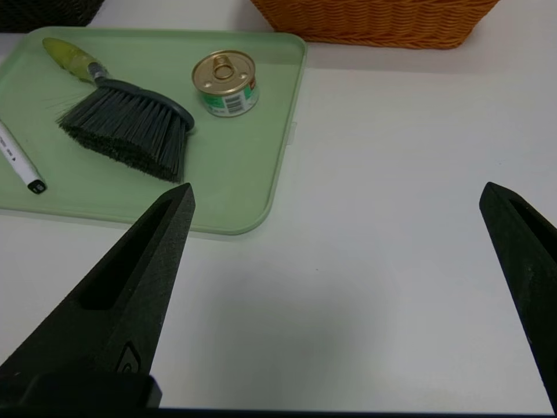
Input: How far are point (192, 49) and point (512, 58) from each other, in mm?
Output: 375
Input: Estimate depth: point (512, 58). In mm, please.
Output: 403
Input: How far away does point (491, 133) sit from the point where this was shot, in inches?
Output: 13.9
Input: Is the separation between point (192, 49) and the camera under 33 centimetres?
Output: No.
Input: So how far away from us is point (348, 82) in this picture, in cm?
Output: 41.3
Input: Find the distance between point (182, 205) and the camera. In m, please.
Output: 0.110
